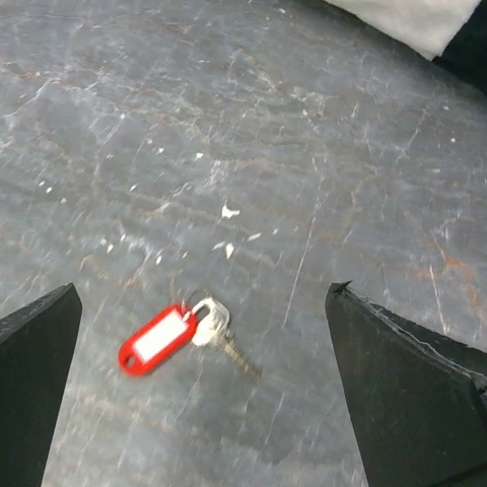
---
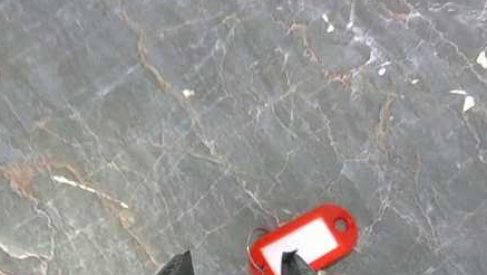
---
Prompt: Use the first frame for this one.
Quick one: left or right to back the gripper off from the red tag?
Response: right

